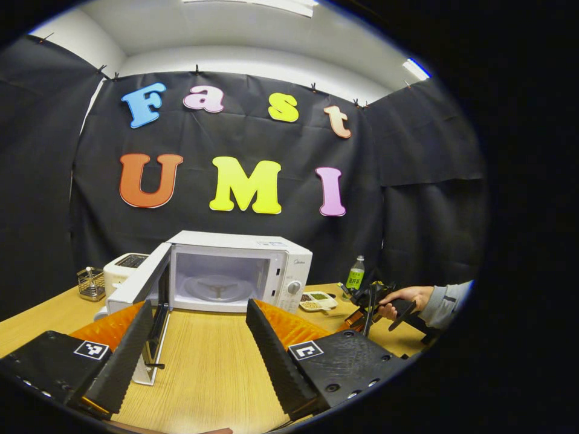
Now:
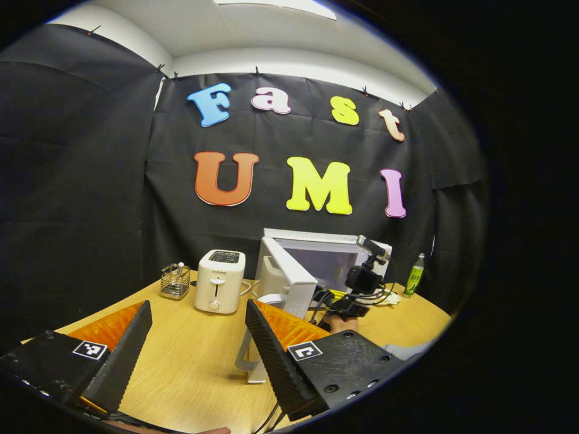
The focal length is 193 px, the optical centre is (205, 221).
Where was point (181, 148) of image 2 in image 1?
[109, 151]
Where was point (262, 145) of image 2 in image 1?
[188, 146]
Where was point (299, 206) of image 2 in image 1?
[223, 206]
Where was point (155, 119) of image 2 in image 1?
[88, 122]
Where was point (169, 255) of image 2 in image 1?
[98, 257]
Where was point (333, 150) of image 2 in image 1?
[264, 148]
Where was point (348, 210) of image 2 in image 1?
[276, 210]
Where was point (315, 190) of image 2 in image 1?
[240, 190]
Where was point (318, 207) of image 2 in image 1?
[243, 207]
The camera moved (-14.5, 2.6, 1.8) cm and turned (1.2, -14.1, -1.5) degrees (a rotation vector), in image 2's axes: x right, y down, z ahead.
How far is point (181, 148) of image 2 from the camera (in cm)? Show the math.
Match in image 1: (109, 151)
Lens distortion: too large to triangulate
Estimated depth ≈ 95.8 cm
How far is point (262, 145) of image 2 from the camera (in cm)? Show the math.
Match in image 1: (188, 146)
Lens distortion: too large to triangulate
Estimated depth ≈ 87.7 cm
